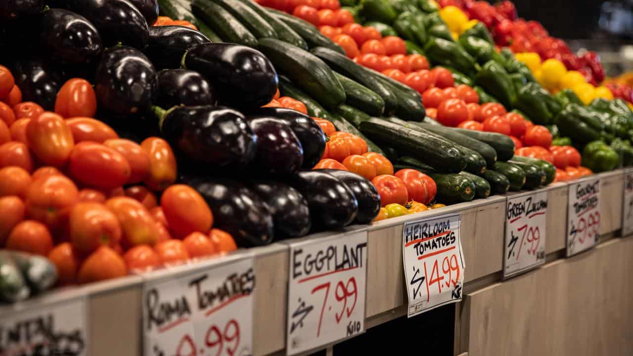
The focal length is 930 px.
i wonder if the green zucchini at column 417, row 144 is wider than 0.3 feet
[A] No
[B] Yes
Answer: A
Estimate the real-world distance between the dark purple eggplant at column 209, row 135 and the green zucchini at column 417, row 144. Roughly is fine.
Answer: 2 feet
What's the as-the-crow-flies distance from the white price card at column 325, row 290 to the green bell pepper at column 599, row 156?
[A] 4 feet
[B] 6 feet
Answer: A
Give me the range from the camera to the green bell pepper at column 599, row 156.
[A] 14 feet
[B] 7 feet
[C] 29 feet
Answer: B
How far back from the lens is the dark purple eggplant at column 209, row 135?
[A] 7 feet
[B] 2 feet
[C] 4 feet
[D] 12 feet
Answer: C
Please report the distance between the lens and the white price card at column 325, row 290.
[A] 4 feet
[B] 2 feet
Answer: A
